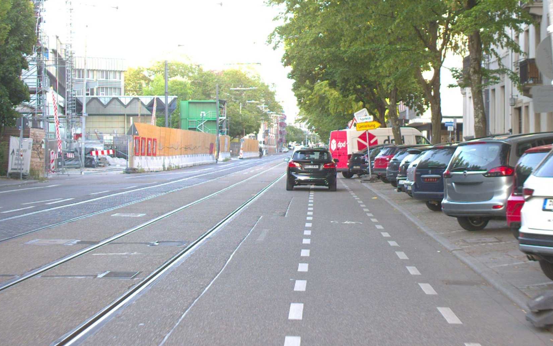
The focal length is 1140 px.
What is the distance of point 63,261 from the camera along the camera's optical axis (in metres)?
14.5

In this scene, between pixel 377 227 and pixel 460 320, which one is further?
pixel 377 227

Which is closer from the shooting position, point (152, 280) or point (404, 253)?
point (152, 280)

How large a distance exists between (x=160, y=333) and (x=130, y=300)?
5.96ft

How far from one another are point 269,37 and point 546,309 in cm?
3683

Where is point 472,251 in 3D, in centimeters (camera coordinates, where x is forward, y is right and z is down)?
(1621, 277, 110)

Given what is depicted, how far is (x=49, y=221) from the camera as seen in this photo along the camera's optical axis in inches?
830

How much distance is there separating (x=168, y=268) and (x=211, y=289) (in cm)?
192

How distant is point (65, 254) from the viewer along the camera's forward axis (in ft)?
49.3

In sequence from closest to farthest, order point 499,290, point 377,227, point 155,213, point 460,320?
1. point 460,320
2. point 499,290
3. point 377,227
4. point 155,213

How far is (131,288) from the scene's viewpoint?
38.1ft

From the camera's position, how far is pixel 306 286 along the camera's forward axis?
12191 mm

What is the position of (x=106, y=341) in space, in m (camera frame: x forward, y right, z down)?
(8.56, -1.28, 1.26)

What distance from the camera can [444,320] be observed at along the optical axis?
10066mm

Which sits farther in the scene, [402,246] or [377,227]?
[377,227]

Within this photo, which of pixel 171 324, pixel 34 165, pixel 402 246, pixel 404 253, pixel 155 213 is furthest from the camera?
pixel 34 165

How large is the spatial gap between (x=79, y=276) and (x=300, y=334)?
4323 mm

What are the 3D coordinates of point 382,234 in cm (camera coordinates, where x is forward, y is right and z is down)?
(1950, 180, 104)

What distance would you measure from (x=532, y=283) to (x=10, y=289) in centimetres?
555

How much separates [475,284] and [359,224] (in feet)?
29.9

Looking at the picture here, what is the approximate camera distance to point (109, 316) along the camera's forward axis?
972cm

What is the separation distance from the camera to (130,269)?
43.5ft

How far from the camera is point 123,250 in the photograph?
1578cm
